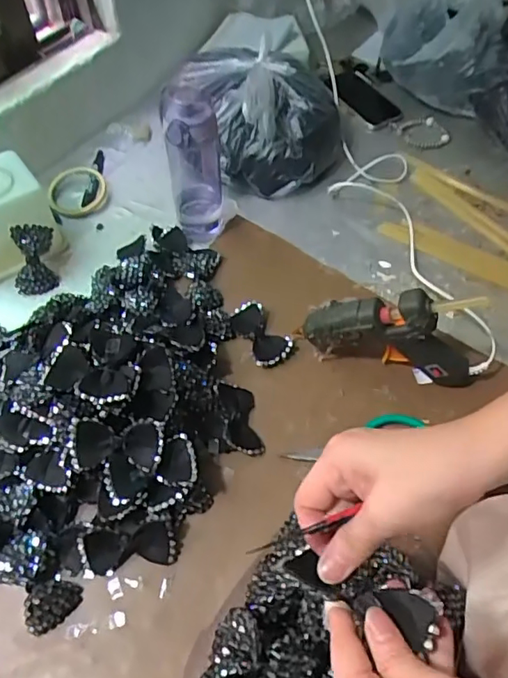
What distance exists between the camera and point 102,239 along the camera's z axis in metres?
0.817

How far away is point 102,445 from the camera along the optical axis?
55.7 centimetres

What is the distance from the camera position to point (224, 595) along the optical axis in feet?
1.795

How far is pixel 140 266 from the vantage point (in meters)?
0.738

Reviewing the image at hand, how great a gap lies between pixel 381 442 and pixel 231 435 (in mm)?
311

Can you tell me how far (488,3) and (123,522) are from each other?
3.410 ft

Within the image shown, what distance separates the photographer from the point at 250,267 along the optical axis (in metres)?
0.798

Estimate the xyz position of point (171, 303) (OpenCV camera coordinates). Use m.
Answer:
(-0.108, -0.047, 0.713)

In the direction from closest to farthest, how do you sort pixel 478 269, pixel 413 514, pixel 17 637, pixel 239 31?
pixel 413 514 → pixel 17 637 → pixel 478 269 → pixel 239 31

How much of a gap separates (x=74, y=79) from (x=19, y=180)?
23.4cm

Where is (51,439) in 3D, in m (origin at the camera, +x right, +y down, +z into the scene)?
(-0.211, 0.105, 0.565)

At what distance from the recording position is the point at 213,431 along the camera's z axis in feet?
2.113

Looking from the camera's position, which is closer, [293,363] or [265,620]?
[265,620]

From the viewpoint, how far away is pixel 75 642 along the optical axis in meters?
0.526

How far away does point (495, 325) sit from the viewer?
71.8 cm

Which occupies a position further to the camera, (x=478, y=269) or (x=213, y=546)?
(x=478, y=269)

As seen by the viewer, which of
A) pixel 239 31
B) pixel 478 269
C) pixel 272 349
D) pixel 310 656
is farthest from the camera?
pixel 239 31

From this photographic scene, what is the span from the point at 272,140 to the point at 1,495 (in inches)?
23.72

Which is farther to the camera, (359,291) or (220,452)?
(359,291)

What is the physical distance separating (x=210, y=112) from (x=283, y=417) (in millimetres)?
381

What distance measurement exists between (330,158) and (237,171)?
0.152 metres

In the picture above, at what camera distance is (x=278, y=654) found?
1.537ft

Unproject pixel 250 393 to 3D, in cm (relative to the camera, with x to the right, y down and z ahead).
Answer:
(-0.4, 6.7, 66.4)
